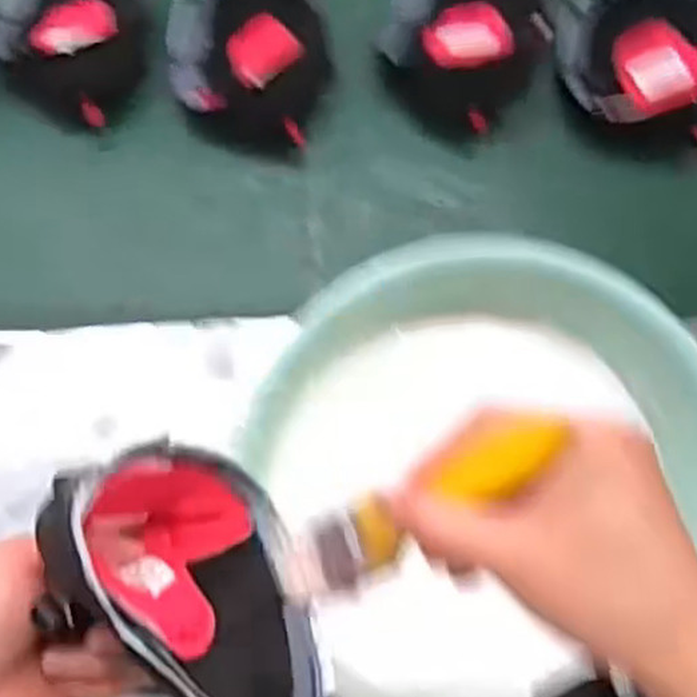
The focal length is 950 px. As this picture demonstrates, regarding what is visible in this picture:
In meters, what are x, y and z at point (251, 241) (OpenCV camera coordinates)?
(-0.075, -0.083, 0.732)

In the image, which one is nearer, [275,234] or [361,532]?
[361,532]

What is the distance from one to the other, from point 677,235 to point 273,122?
1.025 feet

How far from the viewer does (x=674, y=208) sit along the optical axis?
0.725 metres

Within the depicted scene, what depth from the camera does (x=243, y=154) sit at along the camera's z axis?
27.98 inches

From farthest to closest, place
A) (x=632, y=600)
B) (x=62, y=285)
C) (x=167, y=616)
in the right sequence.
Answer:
(x=62, y=285) > (x=167, y=616) > (x=632, y=600)

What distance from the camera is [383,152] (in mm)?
720

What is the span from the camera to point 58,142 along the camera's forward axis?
0.717 metres

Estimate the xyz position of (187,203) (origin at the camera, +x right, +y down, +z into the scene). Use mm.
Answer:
(-125, -112, 734)

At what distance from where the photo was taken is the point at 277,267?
28.99 inches

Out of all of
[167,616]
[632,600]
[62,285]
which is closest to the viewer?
[632,600]

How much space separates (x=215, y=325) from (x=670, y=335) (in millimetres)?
295

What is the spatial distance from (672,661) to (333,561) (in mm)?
141

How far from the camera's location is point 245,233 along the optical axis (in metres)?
0.731

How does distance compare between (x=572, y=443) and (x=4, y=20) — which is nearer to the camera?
(x=572, y=443)

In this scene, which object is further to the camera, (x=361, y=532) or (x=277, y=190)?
(x=277, y=190)

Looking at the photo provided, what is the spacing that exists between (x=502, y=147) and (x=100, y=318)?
1.122 ft

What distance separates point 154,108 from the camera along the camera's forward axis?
2.328 ft

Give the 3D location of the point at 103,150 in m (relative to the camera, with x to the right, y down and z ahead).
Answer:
(-0.188, -0.152, 0.722)

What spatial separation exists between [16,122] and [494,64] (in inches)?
13.98

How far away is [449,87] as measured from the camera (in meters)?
0.708

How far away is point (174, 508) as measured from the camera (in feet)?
1.327

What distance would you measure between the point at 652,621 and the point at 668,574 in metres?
0.016
